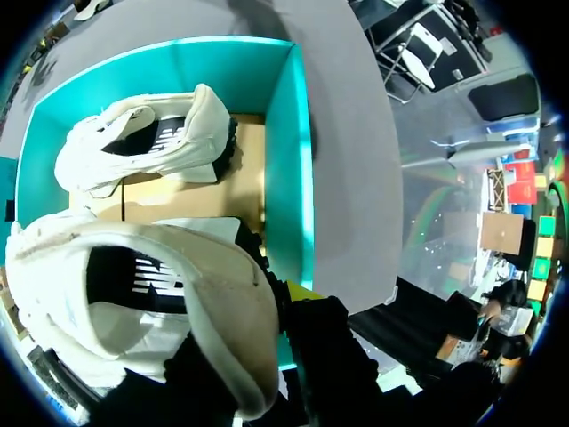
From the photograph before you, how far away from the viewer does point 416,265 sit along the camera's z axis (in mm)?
1436

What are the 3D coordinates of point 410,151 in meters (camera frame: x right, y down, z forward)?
(1.228, -0.567, 1.364)

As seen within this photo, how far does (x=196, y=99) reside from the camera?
0.11 m

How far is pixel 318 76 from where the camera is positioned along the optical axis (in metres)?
0.28

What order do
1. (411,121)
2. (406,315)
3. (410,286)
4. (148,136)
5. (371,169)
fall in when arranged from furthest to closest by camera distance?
(411,121) → (410,286) → (406,315) → (371,169) → (148,136)

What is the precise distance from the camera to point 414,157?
1.38 metres

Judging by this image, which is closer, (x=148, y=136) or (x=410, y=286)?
(x=148, y=136)

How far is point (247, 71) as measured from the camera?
6.00 inches

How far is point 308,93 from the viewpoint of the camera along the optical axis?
272 millimetres

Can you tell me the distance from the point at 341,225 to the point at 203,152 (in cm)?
23.0

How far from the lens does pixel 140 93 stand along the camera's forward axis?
0.15 metres

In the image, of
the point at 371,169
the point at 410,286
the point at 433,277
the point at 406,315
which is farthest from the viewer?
the point at 433,277

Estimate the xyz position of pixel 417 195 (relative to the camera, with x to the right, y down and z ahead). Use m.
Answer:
(1.299, -0.164, 1.398)

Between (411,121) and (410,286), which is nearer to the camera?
(410,286)

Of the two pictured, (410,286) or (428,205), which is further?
(428,205)

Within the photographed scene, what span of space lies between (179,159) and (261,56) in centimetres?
12.6

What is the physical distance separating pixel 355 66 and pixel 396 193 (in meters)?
0.29

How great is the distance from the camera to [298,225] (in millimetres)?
133

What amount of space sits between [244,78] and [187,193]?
6.28 inches

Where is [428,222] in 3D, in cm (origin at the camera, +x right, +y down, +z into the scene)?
(152.3, 10.2, 146.1)

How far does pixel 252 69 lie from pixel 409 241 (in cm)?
177.1

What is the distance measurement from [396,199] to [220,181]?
0.33 m

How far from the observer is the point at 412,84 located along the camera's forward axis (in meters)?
1.38
